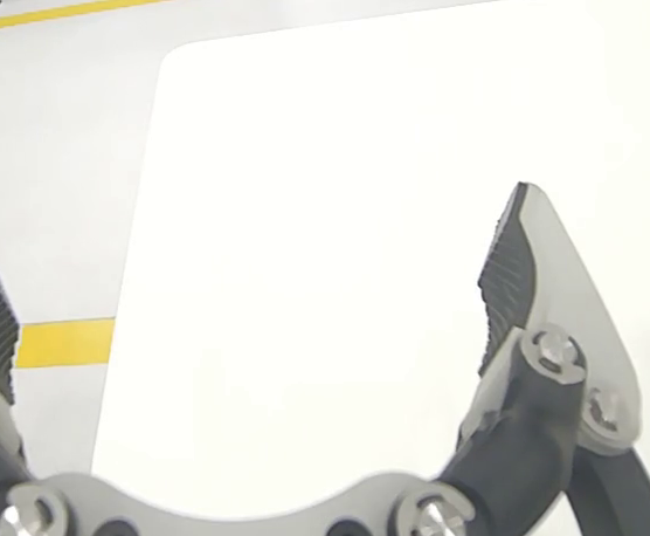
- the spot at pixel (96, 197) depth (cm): 135.7
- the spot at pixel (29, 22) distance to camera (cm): 188.9
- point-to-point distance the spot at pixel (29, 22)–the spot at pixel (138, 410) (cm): 213.6
